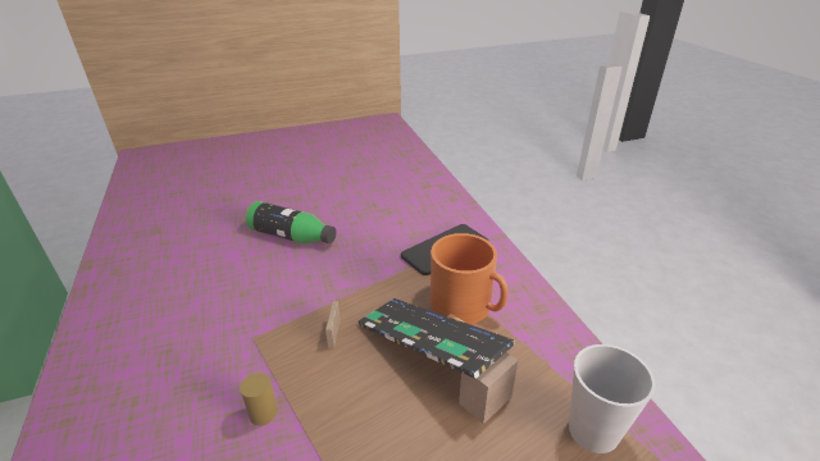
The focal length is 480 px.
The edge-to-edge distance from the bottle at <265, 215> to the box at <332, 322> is 16.5 centimetres.
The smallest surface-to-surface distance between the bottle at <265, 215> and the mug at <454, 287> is 20.5 centimetres.
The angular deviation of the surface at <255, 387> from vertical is 89°.
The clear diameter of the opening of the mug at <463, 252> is 8.1 centimetres.
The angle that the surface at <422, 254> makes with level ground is 0°.
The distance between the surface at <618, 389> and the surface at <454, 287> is 22.7 centimetres.
